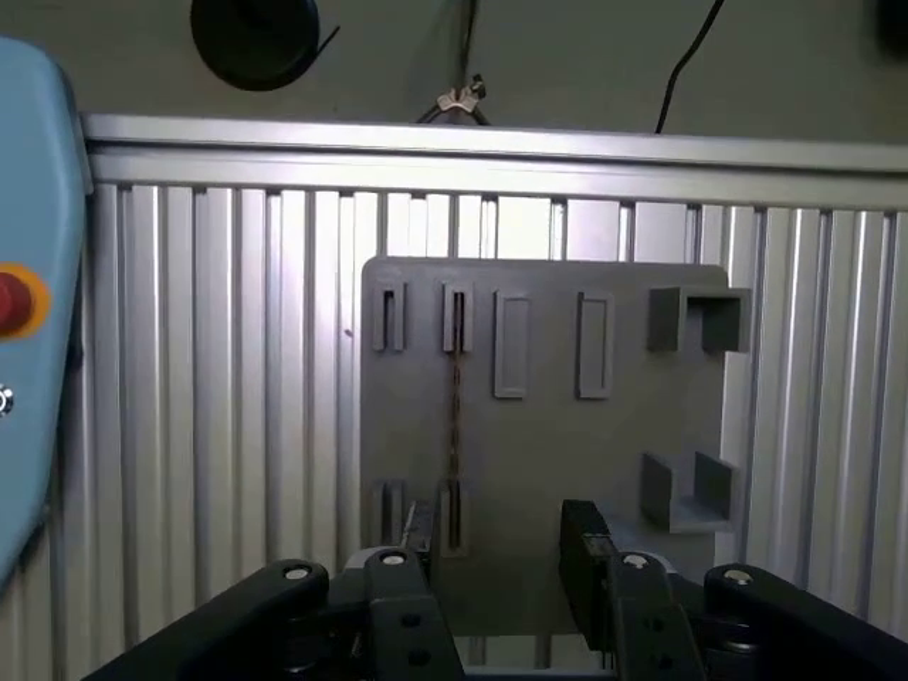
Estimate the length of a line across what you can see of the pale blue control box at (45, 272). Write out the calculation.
Actual size: about 22.2 cm
Edges: (45, 56), (45, 504)
Size in pixels = 504 - 56 = 448 px
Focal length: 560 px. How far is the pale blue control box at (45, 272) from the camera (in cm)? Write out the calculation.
Distance = focal length * actual size / size in pixels = 560 * 22.2 / 448 = 27.8 cm
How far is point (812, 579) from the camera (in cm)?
33.8
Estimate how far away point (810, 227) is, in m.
0.325
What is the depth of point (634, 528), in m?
0.324
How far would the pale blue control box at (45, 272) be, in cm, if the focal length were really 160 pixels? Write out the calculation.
Distance = focal length * actual size / size in pixels = 160 * 22.2 / 448 = 7.9 cm
